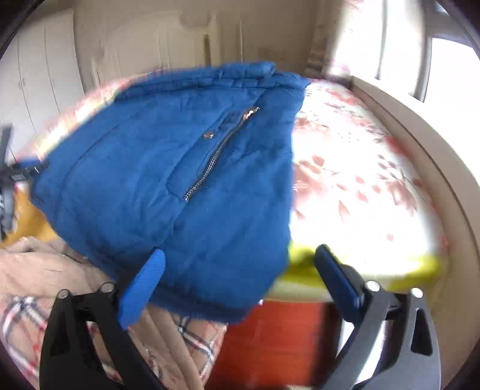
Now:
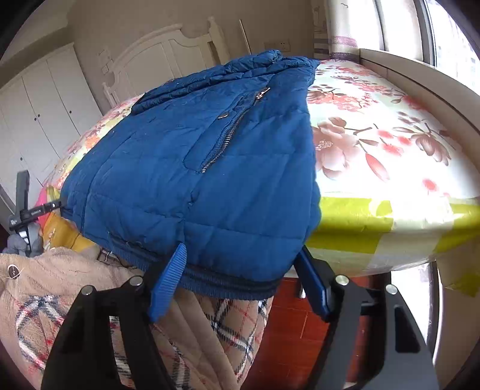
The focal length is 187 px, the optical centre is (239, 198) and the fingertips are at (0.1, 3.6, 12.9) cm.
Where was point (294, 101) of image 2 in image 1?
[280, 136]
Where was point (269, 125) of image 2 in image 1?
[254, 161]
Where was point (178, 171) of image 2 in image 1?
[161, 194]
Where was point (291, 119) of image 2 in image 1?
[275, 159]
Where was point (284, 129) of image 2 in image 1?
[268, 170]
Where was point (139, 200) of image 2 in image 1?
[119, 217]
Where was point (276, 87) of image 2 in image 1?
[264, 110]
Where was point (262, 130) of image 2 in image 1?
[247, 165]
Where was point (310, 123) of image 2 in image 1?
[292, 164]
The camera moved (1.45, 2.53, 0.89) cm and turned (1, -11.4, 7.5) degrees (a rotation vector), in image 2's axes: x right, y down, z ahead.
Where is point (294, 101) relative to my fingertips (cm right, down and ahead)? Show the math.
In image 1: (280, 136)
Lens distortion: too large to triangulate
Depth by eye ≈ 15.9 cm
Right of the camera ≈ 5.4 cm
Down from the camera ≈ -9.5 cm
Offset = (right, down, depth) − fingertips = (5.4, -9.5, 15.9) − (0.1, 3.6, 12.9) = (5.3, -13.1, 3.0) cm
Between the fingers? no
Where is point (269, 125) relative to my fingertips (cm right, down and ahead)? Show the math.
In image 1: (254, 161)
Lens distortion: too large to triangulate
Depth by eye ≈ 14.5 cm
Right of the camera ≈ 2.5 cm
Down from the camera ≈ -6.1 cm
Offset = (right, down, depth) − fingertips = (2.5, -6.1, 14.5) − (0.1, 3.6, 12.9) = (2.4, -9.7, 1.6) cm
Between the fingers? no
